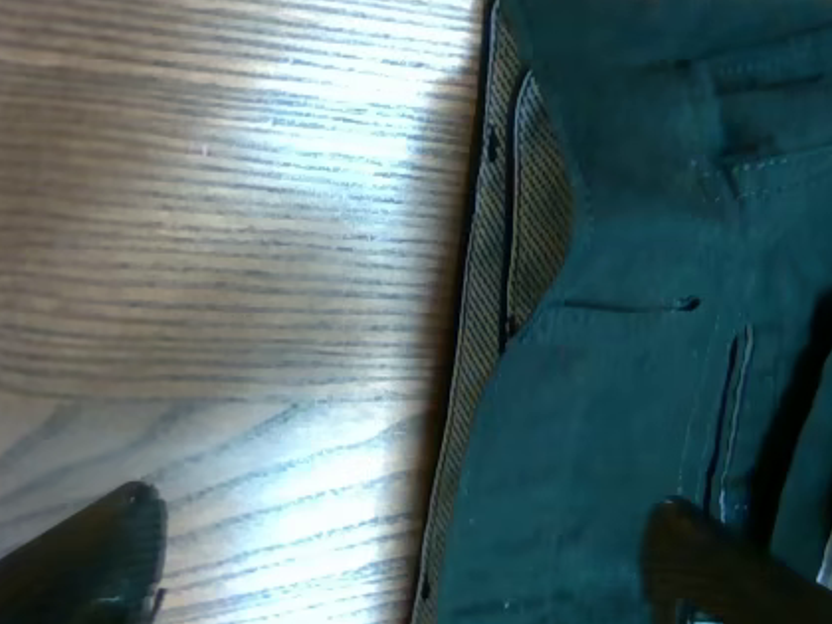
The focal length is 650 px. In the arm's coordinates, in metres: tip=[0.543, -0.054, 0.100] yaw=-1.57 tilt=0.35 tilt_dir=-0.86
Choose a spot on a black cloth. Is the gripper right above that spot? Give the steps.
Black cloth: pixel (795, 129)
Spot straight below the gripper: (315, 326)
Gap right in the picture ≈ 0.116 m
Gap up in the picture ≈ 0.059 m
Picture right, in the arm's axes = (cos(yaw), sin(yaw)) = (cos(-1.57), sin(-1.57)) = (0.001, -1.000)
Picture up, in the arm's axes = (-sin(yaw), cos(yaw)) = (1.000, 0.001)
Move = gap right × picture right + gap up × picture up = 0.116 × (0.001, -1.000) + 0.059 × (1.000, 0.001) = (0.059, -0.116) m
New position = tip + move = (0.543, -0.054) + (0.059, -0.116) = (0.602, -0.170) m
Distance to move = √(0.059² + (-0.116)²) = 0.130 m
Lined up (within 0.02 m)? 0.130 ≥ 0.02, so no
